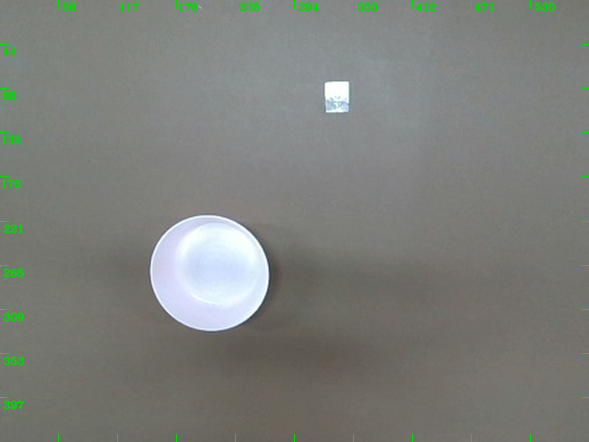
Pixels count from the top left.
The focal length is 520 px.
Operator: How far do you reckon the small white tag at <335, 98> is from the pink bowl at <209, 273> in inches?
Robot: 9.1
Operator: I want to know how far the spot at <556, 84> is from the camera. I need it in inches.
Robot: 21.1
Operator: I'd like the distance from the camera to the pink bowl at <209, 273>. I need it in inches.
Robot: 22.5
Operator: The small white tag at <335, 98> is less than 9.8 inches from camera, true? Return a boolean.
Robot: False
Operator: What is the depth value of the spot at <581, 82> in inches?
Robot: 21.0
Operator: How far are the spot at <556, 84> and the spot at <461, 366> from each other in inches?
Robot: 12.5
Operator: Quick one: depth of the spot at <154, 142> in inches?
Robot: 21.9
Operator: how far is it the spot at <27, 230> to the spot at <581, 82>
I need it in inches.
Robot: 23.9
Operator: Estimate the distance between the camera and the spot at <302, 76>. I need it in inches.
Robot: 21.4
